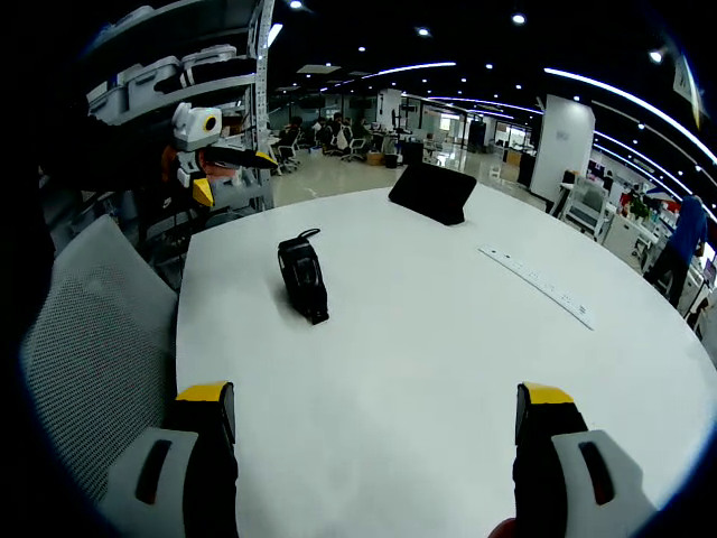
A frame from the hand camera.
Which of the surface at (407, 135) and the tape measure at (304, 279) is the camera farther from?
surface at (407, 135)
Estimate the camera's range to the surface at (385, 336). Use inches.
11.2
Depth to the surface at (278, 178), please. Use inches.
143.7
